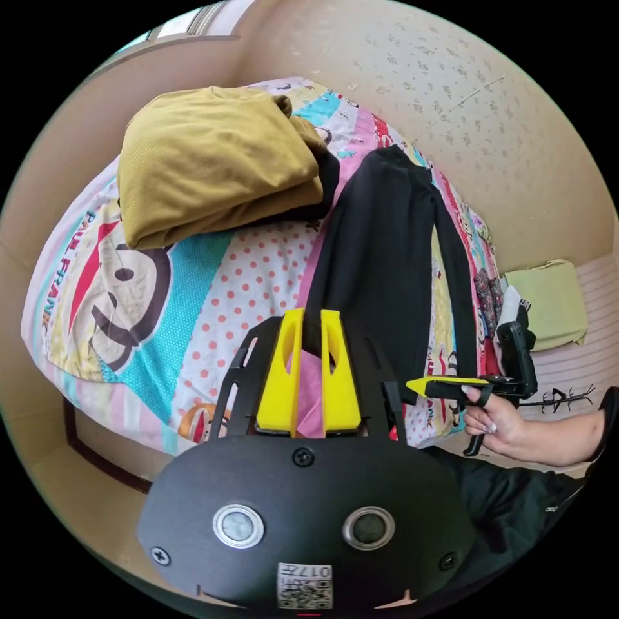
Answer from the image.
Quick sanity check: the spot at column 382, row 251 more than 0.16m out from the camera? Yep
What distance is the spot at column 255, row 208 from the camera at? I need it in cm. The camera is 24cm from the spot at column 255, row 208.
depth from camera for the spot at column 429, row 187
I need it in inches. The depth is 25in.
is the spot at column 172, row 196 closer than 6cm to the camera Nope
